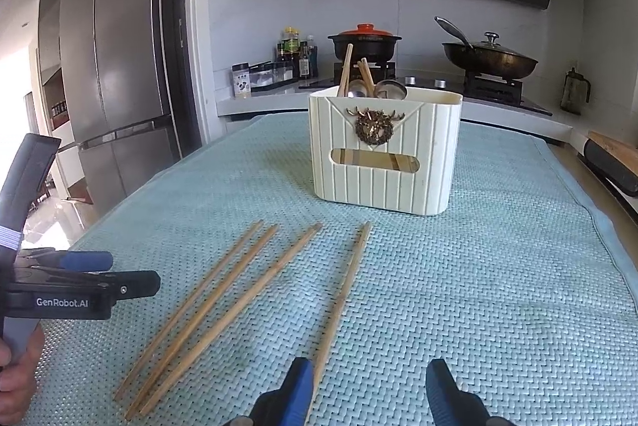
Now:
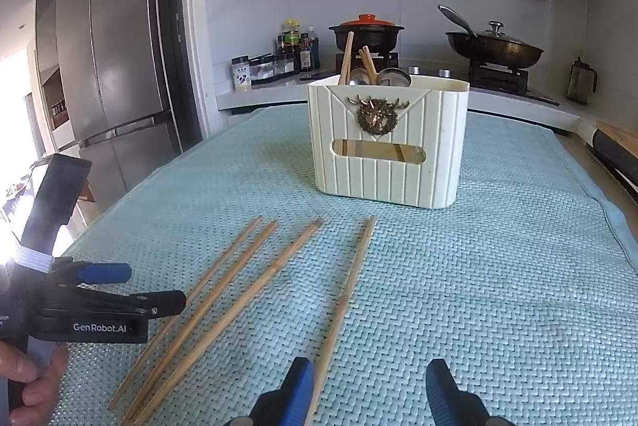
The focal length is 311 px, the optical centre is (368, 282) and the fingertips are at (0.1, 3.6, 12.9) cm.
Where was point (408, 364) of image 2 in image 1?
[400, 357]
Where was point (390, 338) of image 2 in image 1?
[385, 334]
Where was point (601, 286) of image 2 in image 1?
[587, 288]
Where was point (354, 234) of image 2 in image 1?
[351, 239]
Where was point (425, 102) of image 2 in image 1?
[420, 114]
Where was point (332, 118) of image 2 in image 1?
[331, 128]
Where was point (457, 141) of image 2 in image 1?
[449, 152]
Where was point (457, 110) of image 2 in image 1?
[449, 122]
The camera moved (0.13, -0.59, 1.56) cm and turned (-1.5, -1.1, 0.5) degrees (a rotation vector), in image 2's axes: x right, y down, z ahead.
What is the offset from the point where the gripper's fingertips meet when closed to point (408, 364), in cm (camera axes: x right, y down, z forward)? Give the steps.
In image 1: (400, 357)
Lens distortion: small
Corrected for the turn = (400, 357) rotated by (1.5, 1.1, -0.5) degrees = (406, 348)
Disparity in y = 348 - 364 = -16 px
Pixels from centre = 348 - 282 = 66 px
Depth = (focal length × move down - pixels from centre × move ahead) / disparity = (311 × (-0.59) - 66 × 1.56) / (-16) = (-183.49 - 102.96) / (-16) = -286.45 / (-16) = 17.9 cm
Right of the camera = (x - centre x) × depth / focal length = (408 - 368) × 17.9 / 311 = 2.3 cm
Down from the camera = (y - centre y) × depth / focal length = (364 - 282) × 17.9 / 311 = 4.7 cm
From the fingertips = (right, down, depth) - fingertips = (2.3, 4.7, 17.9) - (0.1, 3.6, 12.9) = (2.2, 1.1, 5.0) cm
Between the fingers? no
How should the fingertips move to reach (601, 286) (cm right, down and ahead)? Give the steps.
In image 1: (587, 288)
Lens distortion: too large to triangulate
Depth by eye ≈ 22.7 cm
Right of the camera ≈ 21.6 cm
Down from the camera ≈ 0.3 cm
From the fingertips = (right, down, depth) - fingertips = (21.6, 0.3, 22.7) - (0.1, 3.6, 12.9) = (21.5, -3.3, 9.8) cm
Between the fingers? no
